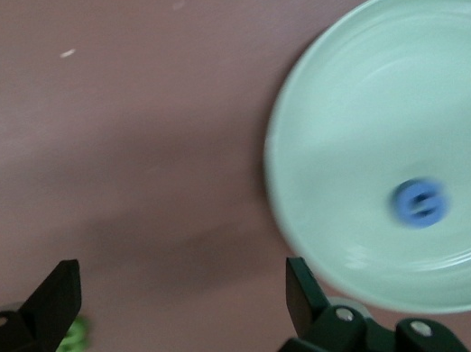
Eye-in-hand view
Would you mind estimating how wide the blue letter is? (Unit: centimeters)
I'd say 3.3 centimeters.
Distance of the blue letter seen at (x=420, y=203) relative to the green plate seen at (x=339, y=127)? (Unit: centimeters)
Around 7.2 centimeters, point to point.
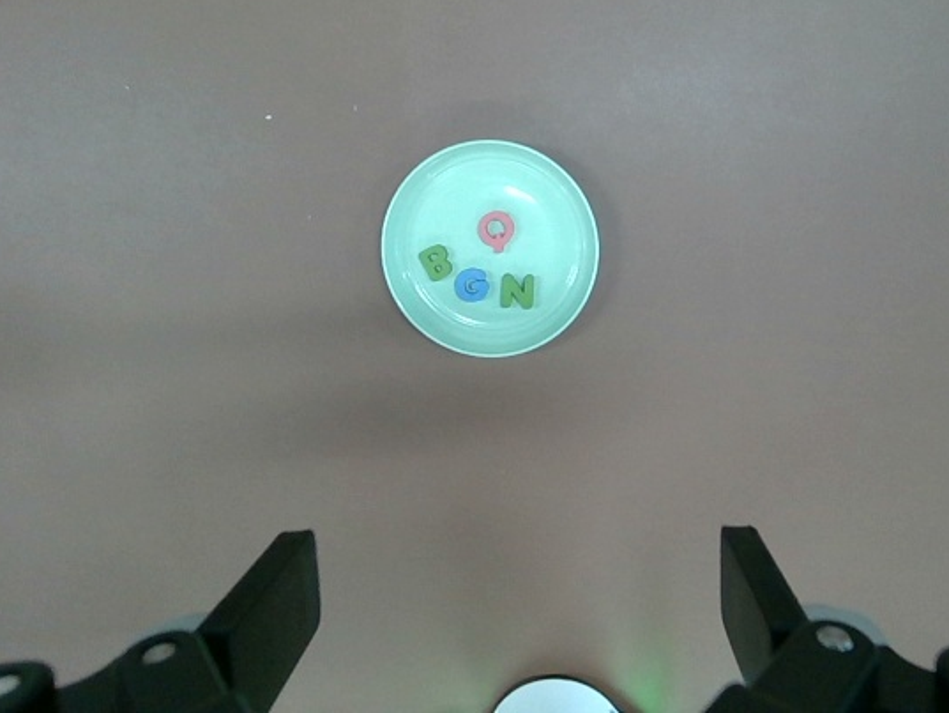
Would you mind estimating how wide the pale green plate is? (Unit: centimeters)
I'd say 20.0 centimeters.
